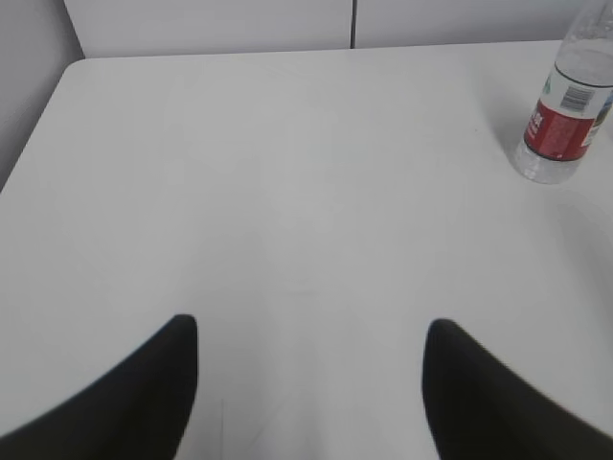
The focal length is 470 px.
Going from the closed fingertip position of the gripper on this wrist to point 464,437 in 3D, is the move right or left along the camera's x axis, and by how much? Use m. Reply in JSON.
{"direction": "right", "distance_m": 0.029}

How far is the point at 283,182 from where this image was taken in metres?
0.523

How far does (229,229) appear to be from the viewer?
476 millimetres

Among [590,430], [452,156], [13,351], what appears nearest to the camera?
[590,430]

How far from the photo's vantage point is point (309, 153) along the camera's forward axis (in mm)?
556

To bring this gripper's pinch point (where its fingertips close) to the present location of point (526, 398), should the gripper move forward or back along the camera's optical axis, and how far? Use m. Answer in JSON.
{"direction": "back", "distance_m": 0.037}

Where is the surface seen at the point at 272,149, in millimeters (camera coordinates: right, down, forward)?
(-44, -80, 563)

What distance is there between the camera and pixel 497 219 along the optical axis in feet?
1.563

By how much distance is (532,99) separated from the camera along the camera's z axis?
0.622 m

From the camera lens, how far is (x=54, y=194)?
51.6 centimetres

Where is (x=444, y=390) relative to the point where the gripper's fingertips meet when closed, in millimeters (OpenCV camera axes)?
(28, 6, -16)

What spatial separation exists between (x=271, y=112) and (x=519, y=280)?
362mm

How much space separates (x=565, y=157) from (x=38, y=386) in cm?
51.2

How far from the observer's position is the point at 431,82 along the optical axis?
65.5 centimetres

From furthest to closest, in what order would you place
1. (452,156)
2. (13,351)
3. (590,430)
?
(452,156) → (13,351) → (590,430)

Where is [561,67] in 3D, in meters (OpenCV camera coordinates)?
(0.221, -0.131, 0.416)

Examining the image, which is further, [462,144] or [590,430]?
[462,144]

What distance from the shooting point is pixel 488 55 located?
70.3 cm

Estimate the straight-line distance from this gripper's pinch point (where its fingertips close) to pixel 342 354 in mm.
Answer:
274

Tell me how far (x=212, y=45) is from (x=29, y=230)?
0.401m

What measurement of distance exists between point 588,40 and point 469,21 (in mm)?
371

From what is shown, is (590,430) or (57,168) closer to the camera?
(590,430)

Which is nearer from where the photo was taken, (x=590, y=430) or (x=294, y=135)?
(x=590, y=430)

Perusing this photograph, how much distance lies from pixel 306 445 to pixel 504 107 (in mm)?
482

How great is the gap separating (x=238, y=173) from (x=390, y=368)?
10.81 inches

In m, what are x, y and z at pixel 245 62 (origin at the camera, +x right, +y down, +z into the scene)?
(-0.095, -0.231, 0.706)

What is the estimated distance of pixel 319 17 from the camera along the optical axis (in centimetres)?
71.2
